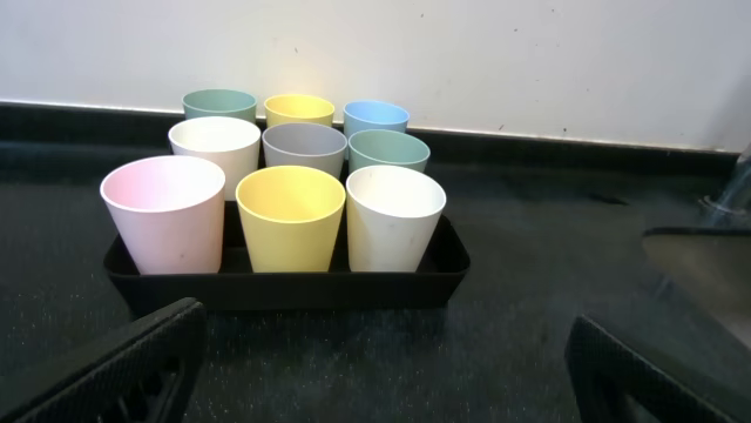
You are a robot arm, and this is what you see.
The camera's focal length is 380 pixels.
Operator: Are my finger tips less than 100 mm off from the pink cup at <162, 192>?
Robot: no
Operator: Does the black tray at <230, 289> appear on the left or right relative to the tool tip?
Robot: left
Operator: Which way should I jog the tool to line it up with the yellow cup at <290, 195>, left or right?
Robot: left
Operator: Is the white cup at <394, 195> less than 100 mm away from the gripper tips or not?
Robot: no
